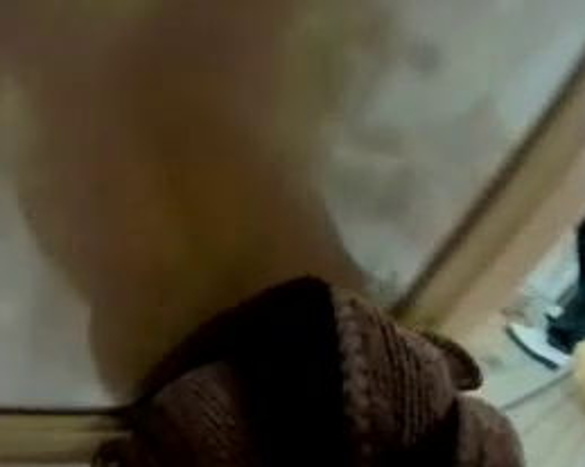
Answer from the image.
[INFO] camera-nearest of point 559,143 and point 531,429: point 559,143
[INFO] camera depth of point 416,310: 11.2 cm
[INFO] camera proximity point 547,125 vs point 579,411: point 547,125
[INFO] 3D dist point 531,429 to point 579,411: 56.4 cm
